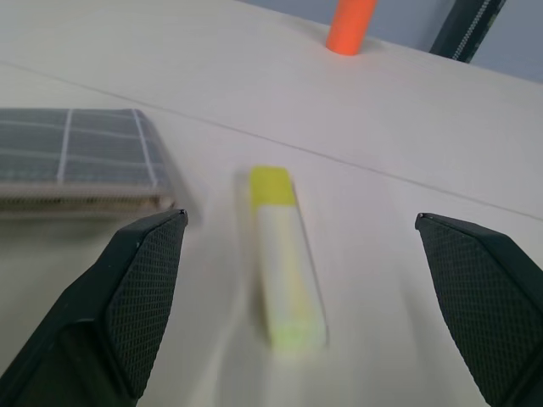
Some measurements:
- How wide do my fingers need to spread to hold the highlighter? Measure in cm. Leave out the unit.
= 2.9
- camera to the highlighter distance pls
Measure in cm. Leave out the unit.
= 17.8
